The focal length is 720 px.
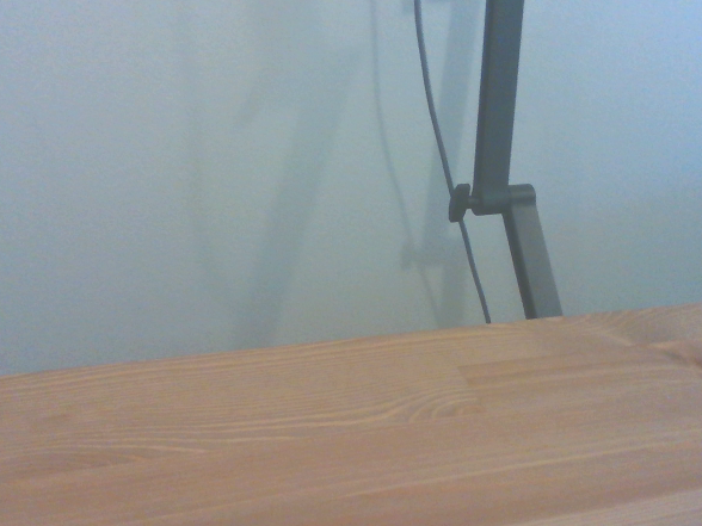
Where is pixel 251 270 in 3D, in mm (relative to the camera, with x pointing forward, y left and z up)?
(822, 114, -8)

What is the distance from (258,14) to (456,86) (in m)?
0.232

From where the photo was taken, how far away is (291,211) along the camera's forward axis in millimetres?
806

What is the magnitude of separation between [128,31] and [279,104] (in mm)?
160

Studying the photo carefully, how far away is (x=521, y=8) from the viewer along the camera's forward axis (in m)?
0.601

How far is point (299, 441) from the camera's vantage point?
407mm

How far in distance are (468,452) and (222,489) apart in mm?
140

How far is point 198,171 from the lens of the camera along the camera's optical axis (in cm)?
75.7

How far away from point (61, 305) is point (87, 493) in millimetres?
455

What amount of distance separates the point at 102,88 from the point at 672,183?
692mm

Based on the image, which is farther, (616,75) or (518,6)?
(616,75)

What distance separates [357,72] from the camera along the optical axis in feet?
2.500

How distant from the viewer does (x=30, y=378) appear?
43.3cm

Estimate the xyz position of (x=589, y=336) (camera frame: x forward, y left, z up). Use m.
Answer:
(0.526, -0.172, -0.054)

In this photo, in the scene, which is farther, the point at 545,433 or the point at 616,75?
the point at 616,75

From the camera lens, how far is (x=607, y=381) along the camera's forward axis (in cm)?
48.3

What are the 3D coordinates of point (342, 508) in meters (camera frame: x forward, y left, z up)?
(0.368, 0.005, -0.126)

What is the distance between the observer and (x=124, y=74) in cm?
69.9

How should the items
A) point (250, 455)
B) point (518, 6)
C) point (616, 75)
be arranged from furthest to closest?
point (616, 75) > point (518, 6) > point (250, 455)

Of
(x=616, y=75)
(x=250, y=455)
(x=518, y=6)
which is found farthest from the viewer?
(x=616, y=75)

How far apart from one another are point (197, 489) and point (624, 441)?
9.84 inches

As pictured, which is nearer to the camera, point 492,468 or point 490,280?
point 492,468

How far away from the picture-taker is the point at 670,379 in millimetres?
491
